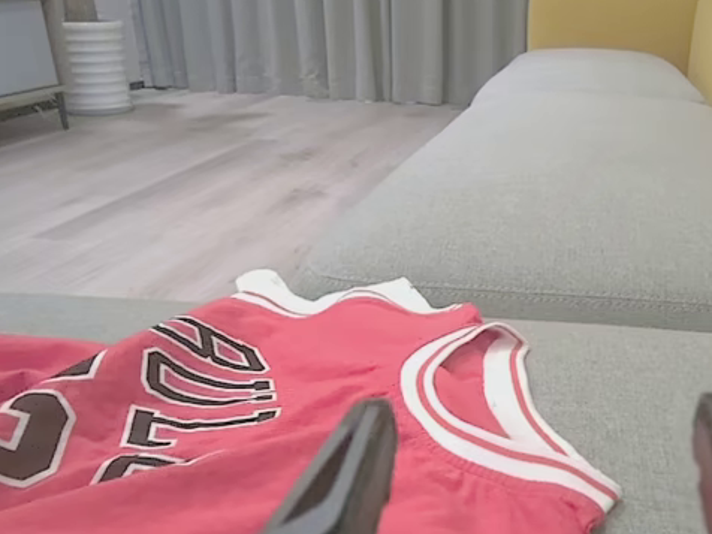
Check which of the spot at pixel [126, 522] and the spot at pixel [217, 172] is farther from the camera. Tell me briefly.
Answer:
The farther one is the spot at pixel [217, 172].
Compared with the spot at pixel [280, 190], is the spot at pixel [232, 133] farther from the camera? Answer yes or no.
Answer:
Yes.
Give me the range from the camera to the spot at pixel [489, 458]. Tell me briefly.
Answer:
About 0.9 ft from the camera.
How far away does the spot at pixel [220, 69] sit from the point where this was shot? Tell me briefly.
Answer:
It's about 13.8 ft away.
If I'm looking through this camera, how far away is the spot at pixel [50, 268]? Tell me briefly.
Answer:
5.7 ft from the camera.
